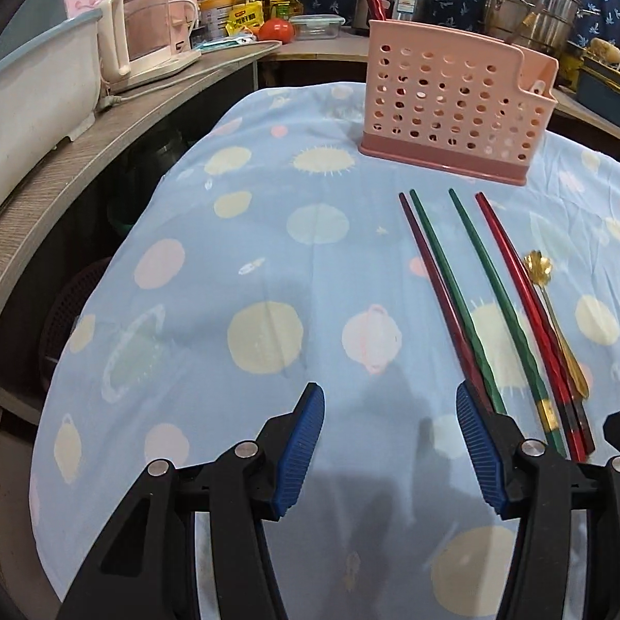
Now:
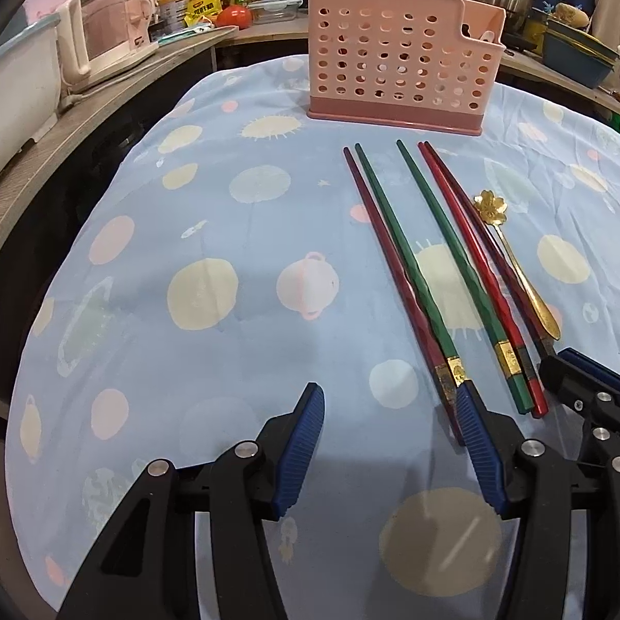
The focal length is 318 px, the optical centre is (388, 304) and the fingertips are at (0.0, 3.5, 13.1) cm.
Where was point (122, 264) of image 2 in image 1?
[174, 293]
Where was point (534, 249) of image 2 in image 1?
[572, 310]
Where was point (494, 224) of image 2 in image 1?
[540, 284]
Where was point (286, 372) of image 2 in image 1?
[350, 421]
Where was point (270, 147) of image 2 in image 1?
[326, 184]
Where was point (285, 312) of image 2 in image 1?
[350, 363]
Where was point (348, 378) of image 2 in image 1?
[407, 429]
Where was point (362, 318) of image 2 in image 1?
[422, 373]
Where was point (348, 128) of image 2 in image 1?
[401, 170]
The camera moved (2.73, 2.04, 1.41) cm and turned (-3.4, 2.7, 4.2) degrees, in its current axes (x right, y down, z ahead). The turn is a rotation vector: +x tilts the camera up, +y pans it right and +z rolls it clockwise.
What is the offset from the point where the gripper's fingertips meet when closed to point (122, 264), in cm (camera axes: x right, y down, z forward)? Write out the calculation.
Match in image 1: (174, 293)
Lens distortion: too large to triangulate
Estimated depth ≈ 16.1 cm
Right of the camera ≈ -18.4 cm
Down from the camera ≈ -2.8 cm
From the fingertips = (right, down, depth) - fingertips = (-18.4, -2.8, 16.1) - (0.0, 3.5, 13.1) = (-18.4, -6.3, 3.0) cm
Between the fingers? no
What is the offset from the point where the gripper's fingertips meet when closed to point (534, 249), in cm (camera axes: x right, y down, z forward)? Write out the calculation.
Match in image 1: (572, 310)
Lens distortion: too large to triangulate
Estimated depth ≈ 20.8 cm
Right of the camera ≈ 10.4 cm
Down from the camera ≈ -4.0 cm
From the fingertips = (right, down, depth) - fingertips = (10.4, -4.0, 20.8) - (0.0, 3.5, 13.1) = (10.4, -7.5, 7.7) cm
Between the fingers? no
